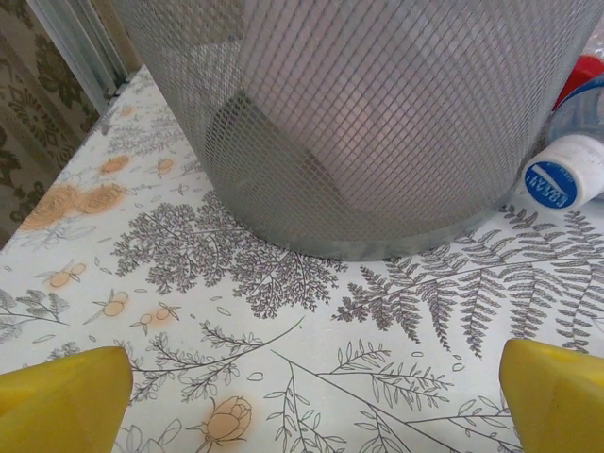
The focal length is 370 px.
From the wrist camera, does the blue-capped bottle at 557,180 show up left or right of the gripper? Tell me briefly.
To grasp the blue-capped bottle at 557,180, the jaws have to slide right.

